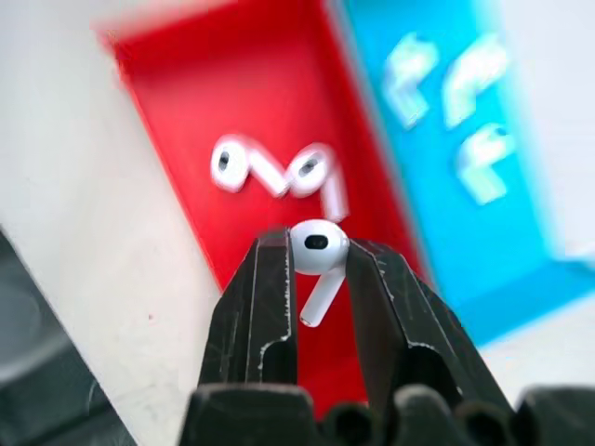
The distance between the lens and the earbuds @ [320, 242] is 0.099 meters.
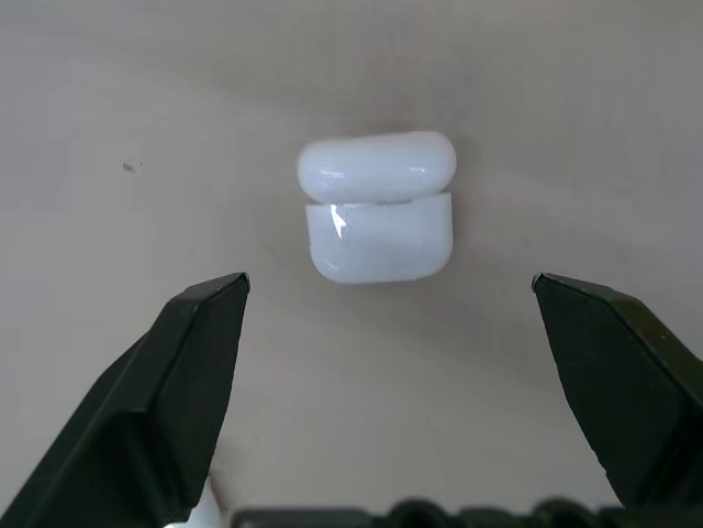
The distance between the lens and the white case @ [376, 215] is 0.135 meters.
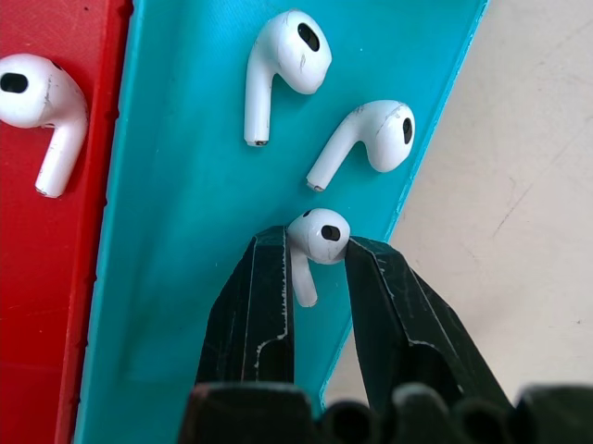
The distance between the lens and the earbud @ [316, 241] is 0.091 meters.
